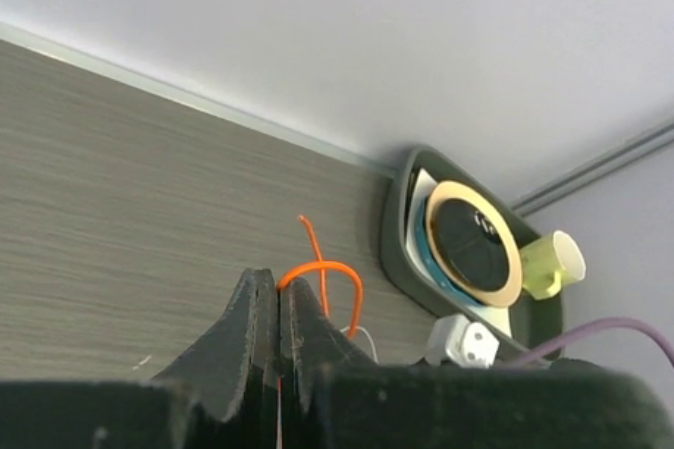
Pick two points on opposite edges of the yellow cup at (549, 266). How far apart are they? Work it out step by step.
Physical span ≈ 8.0 cm
Endpoints: (536, 241), (562, 288)
Span in the image = √((562 − 536)² + (288 − 241)²) = 54 px
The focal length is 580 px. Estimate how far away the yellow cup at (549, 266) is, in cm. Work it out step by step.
Distance = focal length × physical span ÷ span in the image = 580 × 8.0 ÷ 54 = 85.9 cm
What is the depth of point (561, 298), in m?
0.92
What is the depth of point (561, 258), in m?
0.87
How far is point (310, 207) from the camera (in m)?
0.77
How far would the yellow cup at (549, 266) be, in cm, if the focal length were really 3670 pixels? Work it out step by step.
Distance = focal length × physical span ÷ span in the image = 3670 × 8.0 ÷ 54 = 543.7 cm
